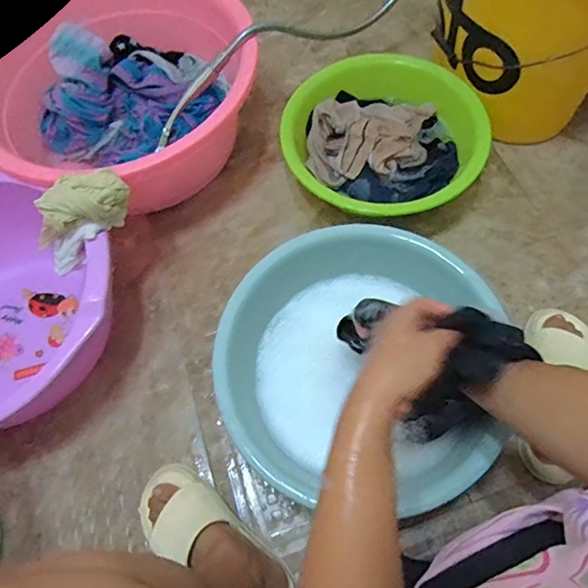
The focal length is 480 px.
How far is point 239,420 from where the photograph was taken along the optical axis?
59.3 centimetres

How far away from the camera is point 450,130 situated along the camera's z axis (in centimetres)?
82.2

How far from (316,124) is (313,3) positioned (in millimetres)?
421

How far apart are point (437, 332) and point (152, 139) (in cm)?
65.9

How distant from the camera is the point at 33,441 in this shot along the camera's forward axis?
0.702 metres

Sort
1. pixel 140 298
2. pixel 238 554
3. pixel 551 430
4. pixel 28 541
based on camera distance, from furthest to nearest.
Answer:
pixel 140 298
pixel 28 541
pixel 238 554
pixel 551 430

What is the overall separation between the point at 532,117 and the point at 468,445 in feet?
1.841

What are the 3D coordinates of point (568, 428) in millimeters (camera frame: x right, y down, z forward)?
(214, 105, 373)

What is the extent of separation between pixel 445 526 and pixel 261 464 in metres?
0.274

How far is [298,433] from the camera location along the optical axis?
67.3cm

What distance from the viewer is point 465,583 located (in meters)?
0.334

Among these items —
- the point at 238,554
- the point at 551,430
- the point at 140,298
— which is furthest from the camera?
the point at 140,298

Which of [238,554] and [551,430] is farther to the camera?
[238,554]

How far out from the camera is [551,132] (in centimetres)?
83.6

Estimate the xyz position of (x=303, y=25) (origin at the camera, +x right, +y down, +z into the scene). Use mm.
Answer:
(21, -568, 1015)

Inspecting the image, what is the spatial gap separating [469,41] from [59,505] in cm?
92.7

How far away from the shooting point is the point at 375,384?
361 millimetres

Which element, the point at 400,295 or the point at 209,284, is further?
the point at 209,284

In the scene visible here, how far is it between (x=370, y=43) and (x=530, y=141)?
1.260ft

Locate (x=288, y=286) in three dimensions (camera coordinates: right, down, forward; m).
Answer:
(-0.008, -0.011, 0.690)

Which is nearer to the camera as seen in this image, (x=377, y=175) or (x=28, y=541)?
(x=28, y=541)

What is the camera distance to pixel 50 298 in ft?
2.608

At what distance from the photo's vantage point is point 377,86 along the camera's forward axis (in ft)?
2.705
